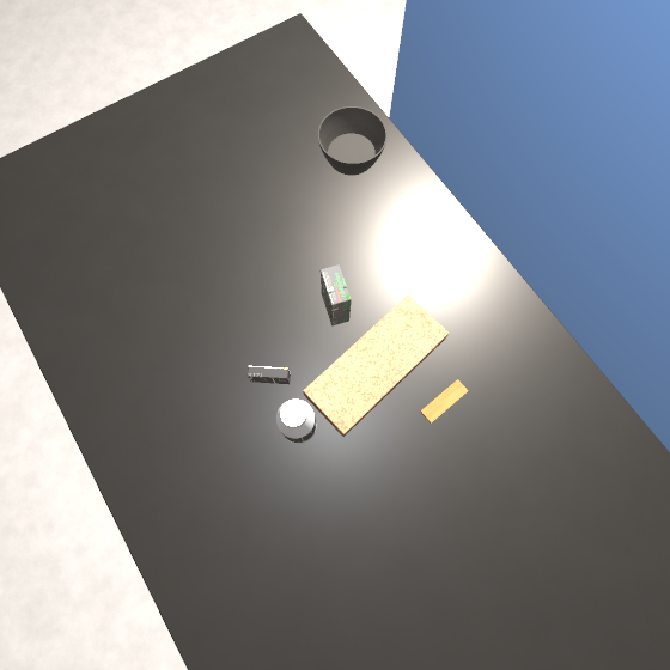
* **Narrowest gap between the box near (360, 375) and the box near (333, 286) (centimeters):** 3.4
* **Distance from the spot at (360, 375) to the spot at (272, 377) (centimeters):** 11.5
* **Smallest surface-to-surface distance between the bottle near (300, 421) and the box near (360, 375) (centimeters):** 1.0
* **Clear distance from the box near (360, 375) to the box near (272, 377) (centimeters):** 2.5
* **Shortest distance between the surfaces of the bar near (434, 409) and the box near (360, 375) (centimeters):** 4.6
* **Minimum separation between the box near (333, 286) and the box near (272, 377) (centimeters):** 8.9
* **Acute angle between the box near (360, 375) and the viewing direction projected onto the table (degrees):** 46
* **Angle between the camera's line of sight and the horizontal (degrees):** 72
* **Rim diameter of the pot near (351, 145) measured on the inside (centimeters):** 9.9
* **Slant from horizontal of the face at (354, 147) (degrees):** 0
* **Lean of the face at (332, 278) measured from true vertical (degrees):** 89
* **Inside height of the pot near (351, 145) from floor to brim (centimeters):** 4.3
